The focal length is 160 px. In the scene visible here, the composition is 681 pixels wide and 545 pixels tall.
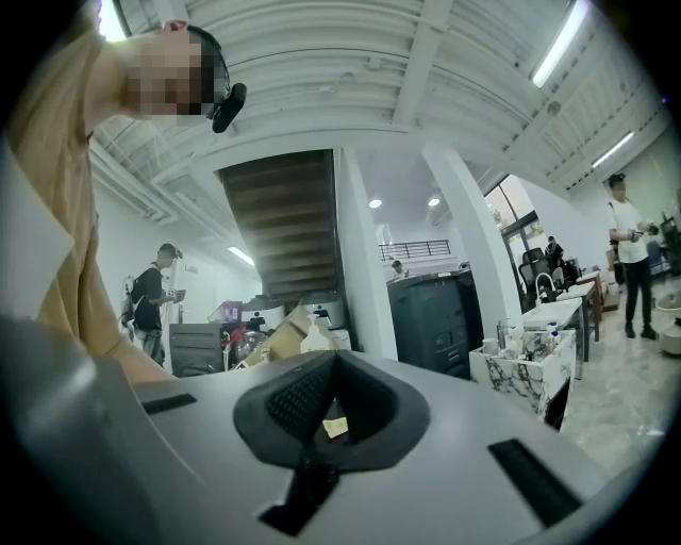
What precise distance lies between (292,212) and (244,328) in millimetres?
1513

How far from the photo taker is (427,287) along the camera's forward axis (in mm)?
1092

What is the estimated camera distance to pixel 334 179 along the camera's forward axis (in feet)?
6.305

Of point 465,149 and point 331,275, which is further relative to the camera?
point 331,275

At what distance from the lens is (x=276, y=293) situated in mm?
2883

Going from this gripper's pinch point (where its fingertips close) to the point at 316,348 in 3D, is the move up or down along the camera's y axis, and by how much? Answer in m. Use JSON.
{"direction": "down", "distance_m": 0.207}

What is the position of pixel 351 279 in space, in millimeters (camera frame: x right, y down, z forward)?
(164, 105, 1981)

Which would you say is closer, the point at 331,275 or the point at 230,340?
the point at 230,340

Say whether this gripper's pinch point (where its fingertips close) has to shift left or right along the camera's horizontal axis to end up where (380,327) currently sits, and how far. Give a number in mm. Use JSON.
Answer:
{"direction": "right", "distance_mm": 271}

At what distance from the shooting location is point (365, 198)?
47.68 inches

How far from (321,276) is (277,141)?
2.084 m

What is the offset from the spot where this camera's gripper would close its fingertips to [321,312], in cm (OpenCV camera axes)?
(-17.8, 41.1, 165.3)

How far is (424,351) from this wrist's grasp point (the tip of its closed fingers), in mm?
1181

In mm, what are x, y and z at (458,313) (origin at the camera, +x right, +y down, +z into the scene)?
(938, 334, 1070)

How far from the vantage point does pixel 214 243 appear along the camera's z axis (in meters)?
2.818

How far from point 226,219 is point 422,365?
3.246 meters

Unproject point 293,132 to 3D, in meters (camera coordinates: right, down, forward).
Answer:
(-0.408, -1.251, 1.160)

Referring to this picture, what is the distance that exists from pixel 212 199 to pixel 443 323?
2952 millimetres

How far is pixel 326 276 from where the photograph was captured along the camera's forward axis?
281.6cm

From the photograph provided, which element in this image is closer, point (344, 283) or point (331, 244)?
point (331, 244)

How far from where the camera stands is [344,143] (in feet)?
4.423

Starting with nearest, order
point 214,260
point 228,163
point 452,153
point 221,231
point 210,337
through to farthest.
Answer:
point 210,337 → point 452,153 → point 228,163 → point 221,231 → point 214,260

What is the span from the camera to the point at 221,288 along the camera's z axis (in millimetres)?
3245

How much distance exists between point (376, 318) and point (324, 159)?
1.737 meters

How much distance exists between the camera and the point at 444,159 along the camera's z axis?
1.155 metres

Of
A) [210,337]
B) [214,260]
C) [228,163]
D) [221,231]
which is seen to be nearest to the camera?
[210,337]

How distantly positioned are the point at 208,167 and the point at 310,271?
208.7cm
